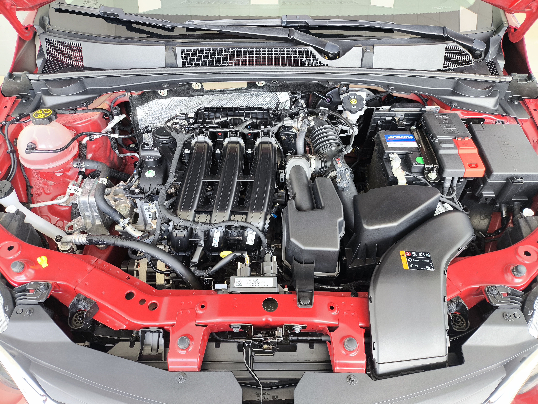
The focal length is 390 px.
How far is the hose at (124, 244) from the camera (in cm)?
98.5
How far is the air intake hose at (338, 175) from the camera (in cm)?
111.3
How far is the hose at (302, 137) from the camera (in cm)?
122.1
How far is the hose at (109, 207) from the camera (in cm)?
106.9
